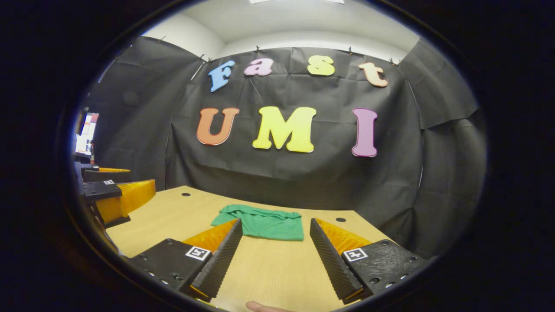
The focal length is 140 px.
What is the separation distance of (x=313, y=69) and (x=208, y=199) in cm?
115.7

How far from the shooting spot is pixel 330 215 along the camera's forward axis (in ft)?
2.174

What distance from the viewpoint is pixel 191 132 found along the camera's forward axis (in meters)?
0.847

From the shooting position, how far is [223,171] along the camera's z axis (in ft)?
2.656

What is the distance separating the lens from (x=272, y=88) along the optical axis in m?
0.808

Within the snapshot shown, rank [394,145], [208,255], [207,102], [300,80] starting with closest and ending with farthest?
[208,255], [394,145], [300,80], [207,102]

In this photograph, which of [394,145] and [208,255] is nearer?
[208,255]

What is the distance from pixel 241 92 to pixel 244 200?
32.64 inches

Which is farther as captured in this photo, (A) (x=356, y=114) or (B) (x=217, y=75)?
(B) (x=217, y=75)

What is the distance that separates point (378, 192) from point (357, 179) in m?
0.180

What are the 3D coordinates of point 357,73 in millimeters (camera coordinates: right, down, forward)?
(560, -701, 678)

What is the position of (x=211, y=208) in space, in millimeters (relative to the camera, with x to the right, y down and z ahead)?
(-330, 269, 589)

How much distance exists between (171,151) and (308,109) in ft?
3.418

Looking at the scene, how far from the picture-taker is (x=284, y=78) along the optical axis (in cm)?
79.0

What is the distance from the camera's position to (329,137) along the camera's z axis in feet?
2.326

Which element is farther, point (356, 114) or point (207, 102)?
point (207, 102)

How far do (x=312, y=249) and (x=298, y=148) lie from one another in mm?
561

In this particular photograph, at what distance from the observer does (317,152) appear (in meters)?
0.720

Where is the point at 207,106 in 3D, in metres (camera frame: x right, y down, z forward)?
(-0.535, -0.454, 0.870)

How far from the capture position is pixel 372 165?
656 millimetres

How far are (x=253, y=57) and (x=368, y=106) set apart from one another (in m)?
0.995

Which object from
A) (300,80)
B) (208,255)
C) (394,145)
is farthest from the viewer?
(300,80)

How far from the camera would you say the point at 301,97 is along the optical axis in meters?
0.773
